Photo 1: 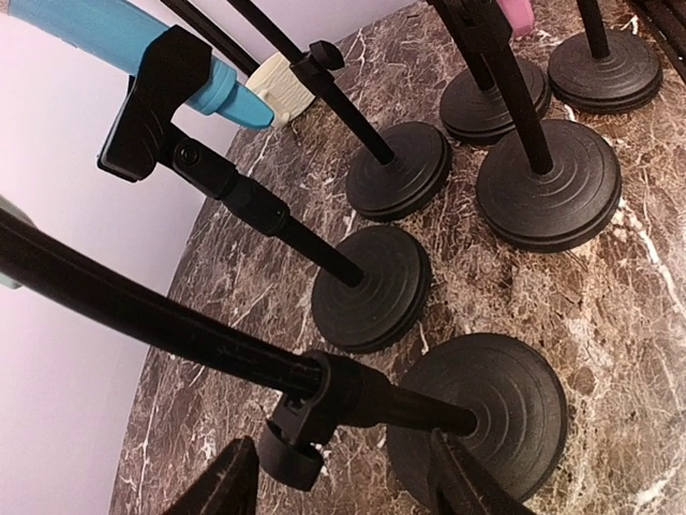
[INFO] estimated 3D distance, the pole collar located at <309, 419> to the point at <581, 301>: 18.1cm.
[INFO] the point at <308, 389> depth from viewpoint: 10.0cm.
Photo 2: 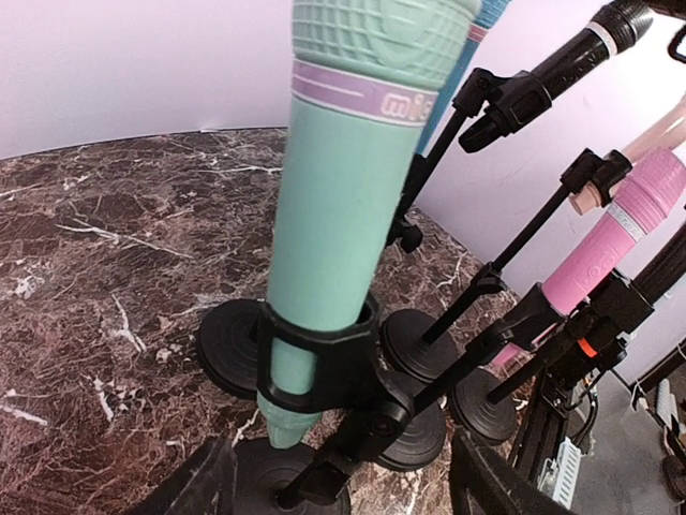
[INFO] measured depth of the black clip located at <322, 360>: 11.5cm.
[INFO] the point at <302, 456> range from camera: 27.0cm.
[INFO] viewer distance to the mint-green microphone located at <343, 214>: 8.9cm.
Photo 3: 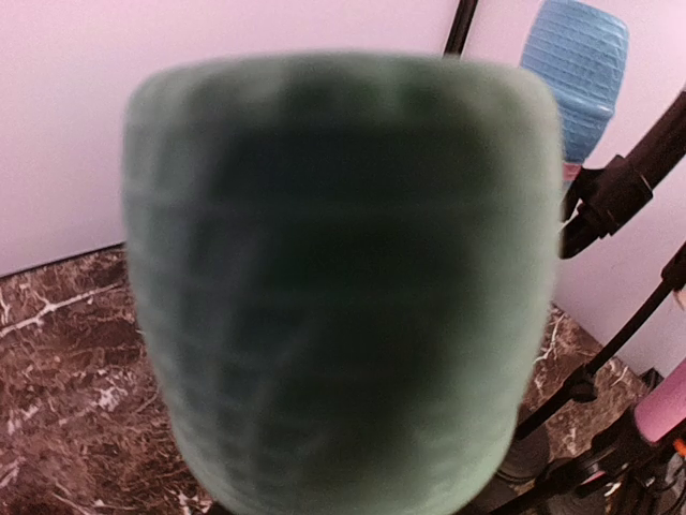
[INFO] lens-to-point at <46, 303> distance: 37.0cm.
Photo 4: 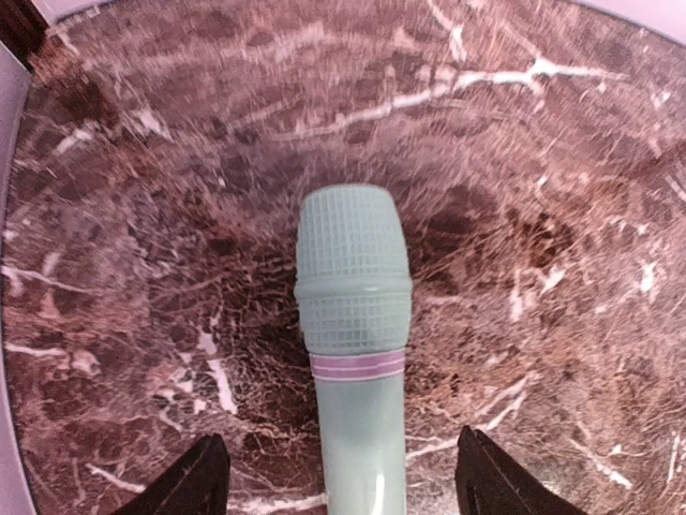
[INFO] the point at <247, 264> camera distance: 16.4cm.
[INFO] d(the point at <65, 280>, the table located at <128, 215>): 5.0cm.
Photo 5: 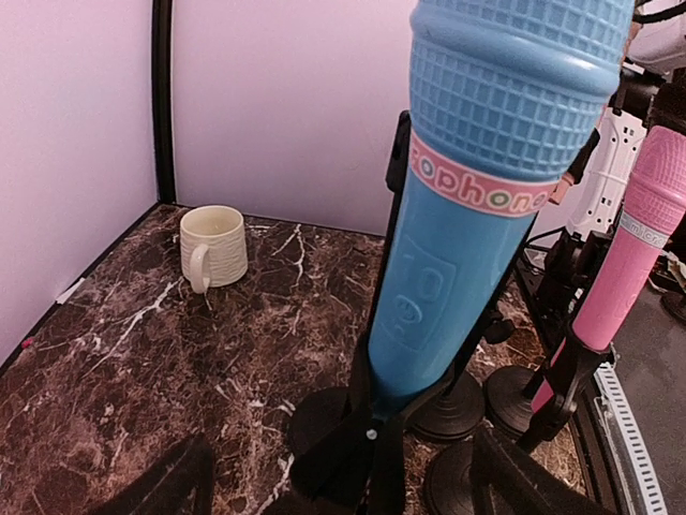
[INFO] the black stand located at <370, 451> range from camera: 11.9cm.
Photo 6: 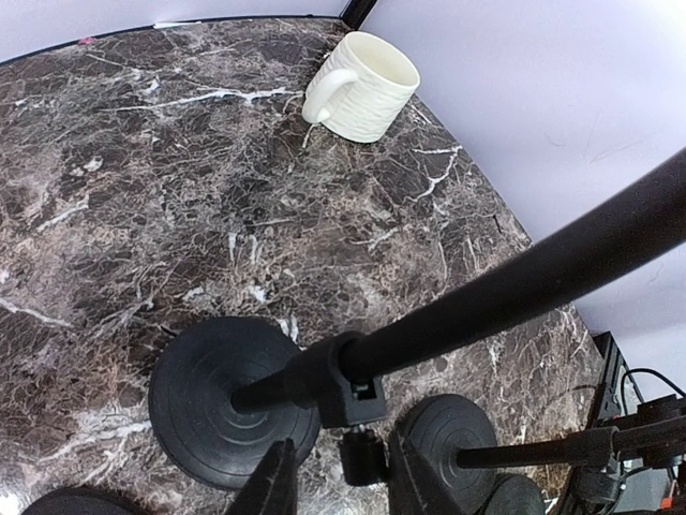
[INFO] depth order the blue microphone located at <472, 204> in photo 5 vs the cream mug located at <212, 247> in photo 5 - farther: The cream mug.
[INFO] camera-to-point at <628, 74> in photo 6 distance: 34.3cm.
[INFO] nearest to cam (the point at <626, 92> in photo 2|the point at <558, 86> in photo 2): The point at <558, 86> in photo 2.
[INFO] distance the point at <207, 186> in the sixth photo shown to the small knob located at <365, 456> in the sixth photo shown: 24.3cm.
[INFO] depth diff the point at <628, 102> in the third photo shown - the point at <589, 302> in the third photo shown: -15.2cm.
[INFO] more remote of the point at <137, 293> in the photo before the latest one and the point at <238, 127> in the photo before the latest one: The point at <238, 127> in the photo before the latest one.
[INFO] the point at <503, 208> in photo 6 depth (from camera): 48.0cm.
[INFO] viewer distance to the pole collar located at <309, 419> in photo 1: 10.0cm.
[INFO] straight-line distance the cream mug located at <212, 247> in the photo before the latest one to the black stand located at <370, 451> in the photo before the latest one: 40.1cm.
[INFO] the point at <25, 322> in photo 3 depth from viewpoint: 33.8cm.
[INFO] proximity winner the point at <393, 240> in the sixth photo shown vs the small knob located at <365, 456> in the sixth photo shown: The small knob located at <365, 456> in the sixth photo shown.
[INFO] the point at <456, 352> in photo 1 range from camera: 21.2cm.
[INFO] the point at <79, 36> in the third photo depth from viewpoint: 30.7cm.
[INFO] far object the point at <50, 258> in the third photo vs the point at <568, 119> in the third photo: The point at <50, 258> in the third photo.
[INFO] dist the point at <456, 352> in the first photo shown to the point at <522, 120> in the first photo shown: 14.6cm.
